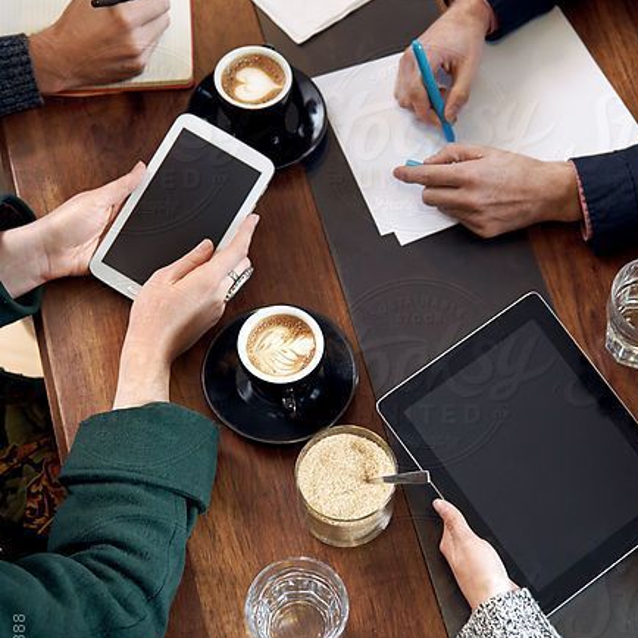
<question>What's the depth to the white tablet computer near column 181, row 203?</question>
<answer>Approximately 5.2 feet</answer>
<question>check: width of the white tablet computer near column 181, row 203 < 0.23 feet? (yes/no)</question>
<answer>No</answer>
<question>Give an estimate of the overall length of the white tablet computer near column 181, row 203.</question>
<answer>Approximately 0.7 feet</answer>
